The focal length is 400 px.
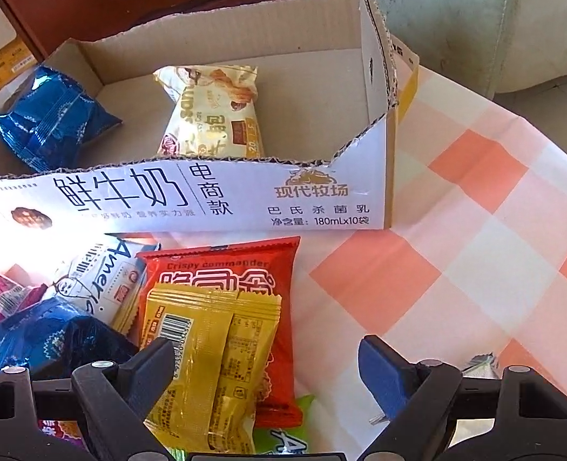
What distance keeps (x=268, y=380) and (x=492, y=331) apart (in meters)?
0.125

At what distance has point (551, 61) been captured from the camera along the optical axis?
1.455 ft

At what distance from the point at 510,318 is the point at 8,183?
0.322 m

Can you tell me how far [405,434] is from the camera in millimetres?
63

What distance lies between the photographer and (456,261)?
22.0 cm

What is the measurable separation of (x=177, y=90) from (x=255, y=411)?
0.223 meters

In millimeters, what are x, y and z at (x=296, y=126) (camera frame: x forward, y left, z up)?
(287, -10, 76)

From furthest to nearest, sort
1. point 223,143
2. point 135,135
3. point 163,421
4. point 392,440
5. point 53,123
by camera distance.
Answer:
point 135,135, point 53,123, point 223,143, point 163,421, point 392,440

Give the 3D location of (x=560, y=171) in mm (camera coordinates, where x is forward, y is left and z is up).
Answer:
(239, -199, 44)

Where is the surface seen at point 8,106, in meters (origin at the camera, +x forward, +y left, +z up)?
(0.261, 0.221, 0.103)

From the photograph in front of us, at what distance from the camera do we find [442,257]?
223 mm

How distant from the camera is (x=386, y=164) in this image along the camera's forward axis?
0.181 metres

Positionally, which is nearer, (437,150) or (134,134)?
(437,150)

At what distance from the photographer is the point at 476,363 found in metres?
0.169

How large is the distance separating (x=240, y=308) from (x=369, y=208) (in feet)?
0.289

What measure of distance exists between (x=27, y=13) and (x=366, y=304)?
527 mm

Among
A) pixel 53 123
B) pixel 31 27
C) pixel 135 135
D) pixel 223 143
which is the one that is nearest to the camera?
pixel 223 143

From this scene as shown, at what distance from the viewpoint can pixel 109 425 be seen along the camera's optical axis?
2.49 inches

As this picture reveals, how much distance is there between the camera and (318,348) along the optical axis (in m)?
0.208

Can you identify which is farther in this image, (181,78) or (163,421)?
(181,78)

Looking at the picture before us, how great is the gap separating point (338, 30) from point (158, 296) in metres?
0.264

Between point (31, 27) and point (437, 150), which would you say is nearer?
point (437, 150)

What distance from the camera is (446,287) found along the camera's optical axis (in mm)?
214
